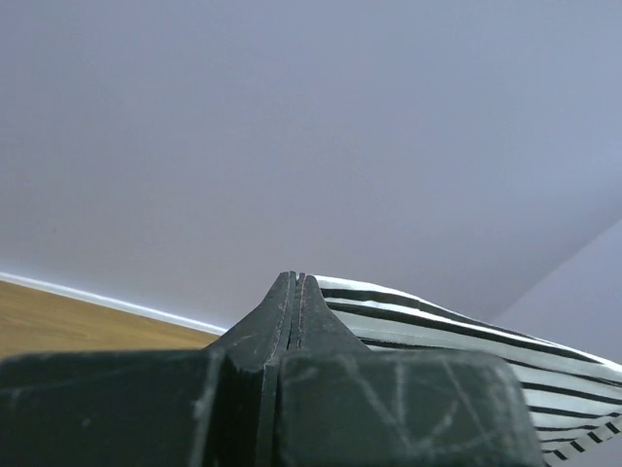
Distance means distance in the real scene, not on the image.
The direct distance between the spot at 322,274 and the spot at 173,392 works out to 76.4 cm.
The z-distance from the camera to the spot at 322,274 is 79.2 cm.
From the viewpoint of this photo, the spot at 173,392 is 3.2 cm away.
